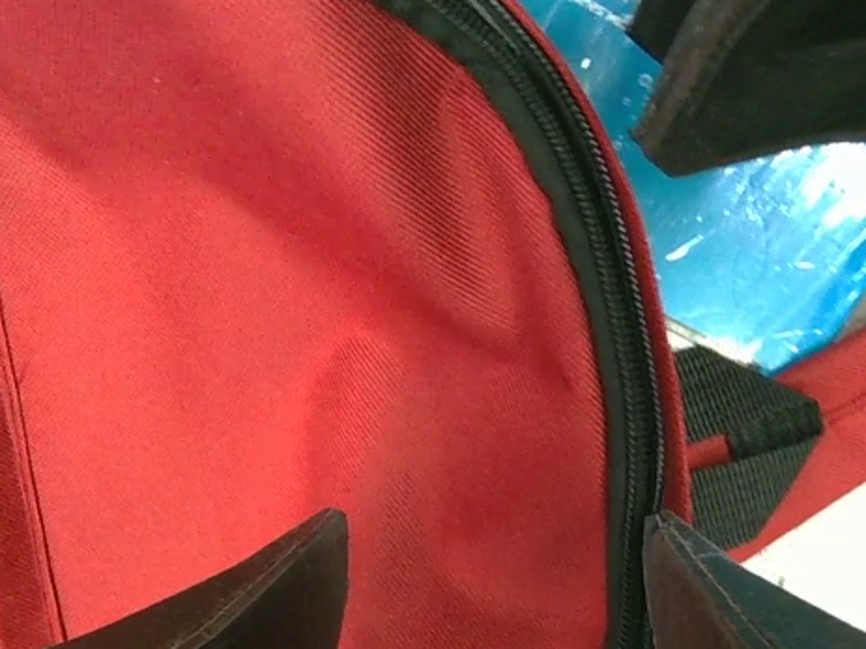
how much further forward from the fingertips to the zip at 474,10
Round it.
6 cm
